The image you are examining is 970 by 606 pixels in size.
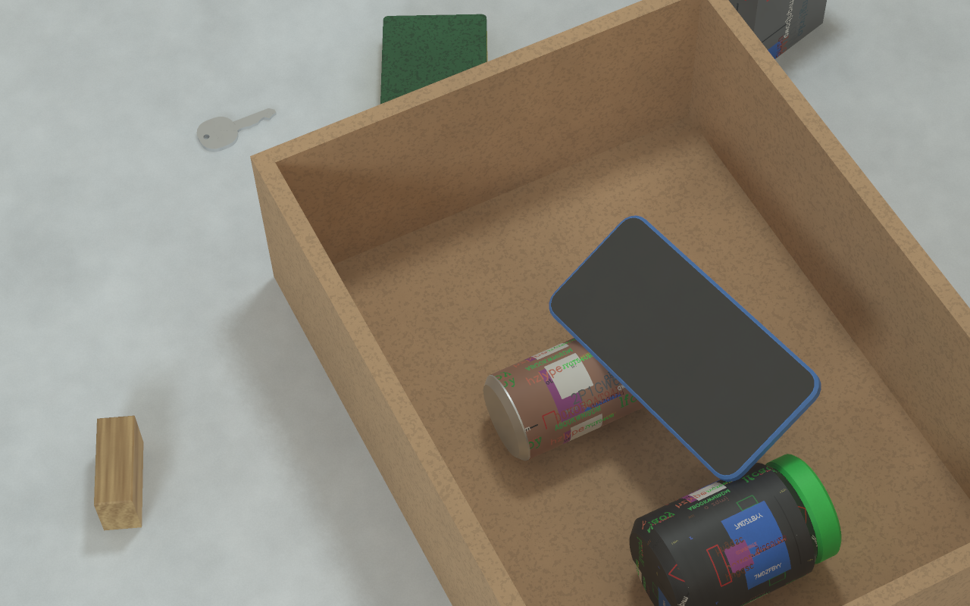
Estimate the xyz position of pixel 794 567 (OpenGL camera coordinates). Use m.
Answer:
(0.165, -0.141, -1.033)

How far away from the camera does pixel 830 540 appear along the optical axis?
40.89 inches

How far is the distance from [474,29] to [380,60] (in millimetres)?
69

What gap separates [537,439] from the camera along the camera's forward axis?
1.088 meters

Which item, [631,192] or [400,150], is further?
[631,192]

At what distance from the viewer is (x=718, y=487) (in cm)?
104.3

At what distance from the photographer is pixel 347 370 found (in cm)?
108.5

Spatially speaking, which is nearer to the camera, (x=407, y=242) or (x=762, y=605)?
(x=762, y=605)

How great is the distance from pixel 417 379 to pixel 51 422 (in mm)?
217

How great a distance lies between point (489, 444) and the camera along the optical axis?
112.8cm

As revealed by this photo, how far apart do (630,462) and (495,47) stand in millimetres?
330

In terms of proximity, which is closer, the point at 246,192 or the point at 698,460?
the point at 698,460

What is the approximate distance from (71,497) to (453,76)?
0.328 meters

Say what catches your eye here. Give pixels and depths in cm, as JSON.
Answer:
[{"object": "phone", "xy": [684, 348], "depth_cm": 107.2}, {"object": "block", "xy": [119, 473], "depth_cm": 108.9}]

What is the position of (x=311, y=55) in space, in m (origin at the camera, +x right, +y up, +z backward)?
(-0.117, 0.166, -1.302)

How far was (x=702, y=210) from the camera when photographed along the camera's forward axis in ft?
3.998

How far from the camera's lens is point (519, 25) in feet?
4.306

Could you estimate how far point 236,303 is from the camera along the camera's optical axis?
119.1 centimetres
